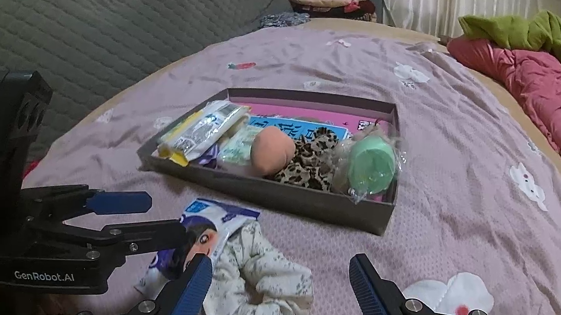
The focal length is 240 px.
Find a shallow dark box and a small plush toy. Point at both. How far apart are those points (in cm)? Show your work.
Shallow dark box: at (370, 216), depth ≈ 18.5 cm
Small plush toy: at (272, 150), depth ≈ 20.2 cm
Difference in the image plane ≈ 9.6 cm
Depth difference = 20.2 - 18.5 = 1.7 cm
Distance = √(difference in the image plane² + depth difference²) = √(9.6² + 1.7²) = 9.7 cm
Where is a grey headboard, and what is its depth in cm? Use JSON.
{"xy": [155, 22], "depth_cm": 60.8}
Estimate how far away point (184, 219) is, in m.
0.201
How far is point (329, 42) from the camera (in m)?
0.651
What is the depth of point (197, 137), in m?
0.238
